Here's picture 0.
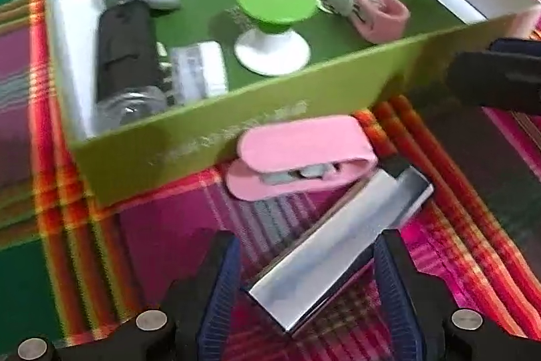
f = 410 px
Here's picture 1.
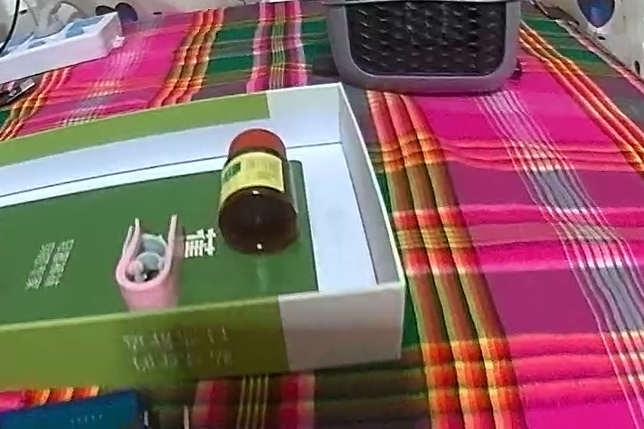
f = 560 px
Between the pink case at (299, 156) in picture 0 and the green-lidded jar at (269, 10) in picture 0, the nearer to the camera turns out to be the pink case.
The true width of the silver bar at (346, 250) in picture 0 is 2 centimetres.
